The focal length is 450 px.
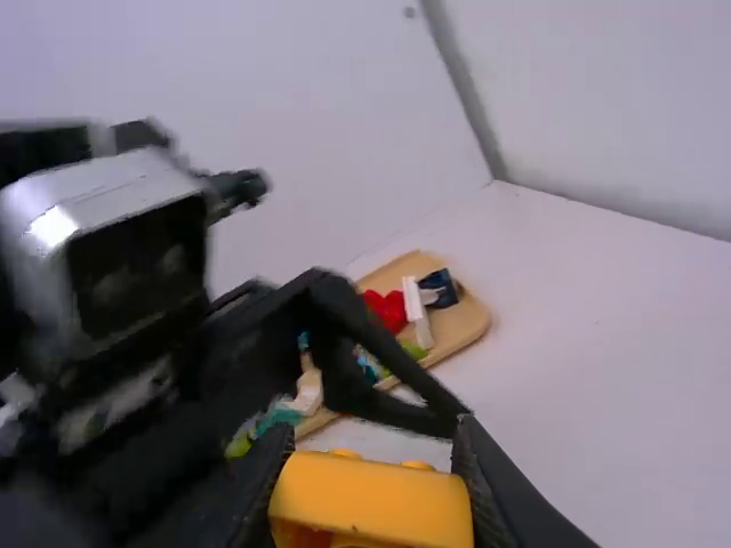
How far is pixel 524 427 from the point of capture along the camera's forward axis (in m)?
0.320

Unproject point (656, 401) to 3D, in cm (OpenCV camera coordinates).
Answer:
(18.7, 7.9, 28.7)

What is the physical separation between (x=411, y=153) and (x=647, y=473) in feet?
1.998

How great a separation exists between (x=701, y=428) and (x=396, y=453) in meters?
0.204

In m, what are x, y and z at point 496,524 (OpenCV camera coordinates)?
(0.018, 0.034, 0.061)

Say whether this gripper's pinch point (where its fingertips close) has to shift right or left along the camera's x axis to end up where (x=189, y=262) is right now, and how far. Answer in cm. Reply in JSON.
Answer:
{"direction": "left", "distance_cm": 5.2}

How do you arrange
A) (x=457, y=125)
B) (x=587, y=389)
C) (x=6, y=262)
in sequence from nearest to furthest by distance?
(x=6, y=262) < (x=587, y=389) < (x=457, y=125)

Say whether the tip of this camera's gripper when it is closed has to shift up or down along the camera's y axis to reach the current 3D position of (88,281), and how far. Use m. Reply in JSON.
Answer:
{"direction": "up", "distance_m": 0.034}

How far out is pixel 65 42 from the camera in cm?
60.4

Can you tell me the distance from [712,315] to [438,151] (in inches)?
20.75

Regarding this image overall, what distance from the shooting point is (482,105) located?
0.747 m

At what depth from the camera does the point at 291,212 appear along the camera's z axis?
2.436 feet

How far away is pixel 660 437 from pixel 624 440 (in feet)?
0.065

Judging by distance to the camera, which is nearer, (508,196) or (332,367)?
(332,367)

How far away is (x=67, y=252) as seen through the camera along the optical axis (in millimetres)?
97

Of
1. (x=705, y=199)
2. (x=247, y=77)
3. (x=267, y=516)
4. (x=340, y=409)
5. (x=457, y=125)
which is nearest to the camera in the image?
(x=267, y=516)

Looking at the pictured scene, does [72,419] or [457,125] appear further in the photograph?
[457,125]

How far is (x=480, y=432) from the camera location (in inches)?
3.29

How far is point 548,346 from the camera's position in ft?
1.244

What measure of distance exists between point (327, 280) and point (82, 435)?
0.320ft

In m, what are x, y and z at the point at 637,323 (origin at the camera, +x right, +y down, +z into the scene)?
(0.214, 0.035, 0.352)

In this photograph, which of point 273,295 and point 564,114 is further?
point 564,114

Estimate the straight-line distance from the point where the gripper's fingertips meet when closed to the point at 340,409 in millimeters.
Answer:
105

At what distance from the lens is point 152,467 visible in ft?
0.480

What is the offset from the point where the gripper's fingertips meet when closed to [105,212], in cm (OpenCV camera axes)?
(-6.0, -5.0, 0.6)

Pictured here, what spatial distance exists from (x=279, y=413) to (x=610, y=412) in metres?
0.301

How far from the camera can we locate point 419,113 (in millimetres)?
744
